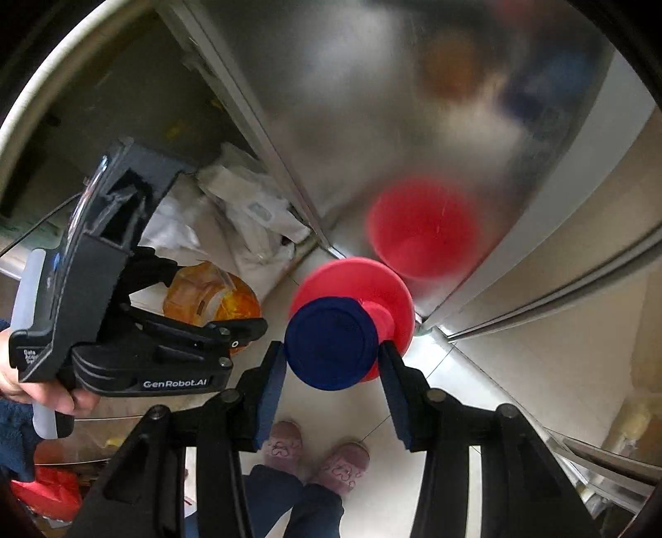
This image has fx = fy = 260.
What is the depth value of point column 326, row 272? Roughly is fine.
0.49 m.
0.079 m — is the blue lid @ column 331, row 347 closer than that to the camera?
No.
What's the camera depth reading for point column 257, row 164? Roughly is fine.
0.45 m.
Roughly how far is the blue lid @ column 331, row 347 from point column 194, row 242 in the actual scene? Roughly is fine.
0.42 m.
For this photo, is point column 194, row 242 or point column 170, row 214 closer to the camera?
Point column 170, row 214.
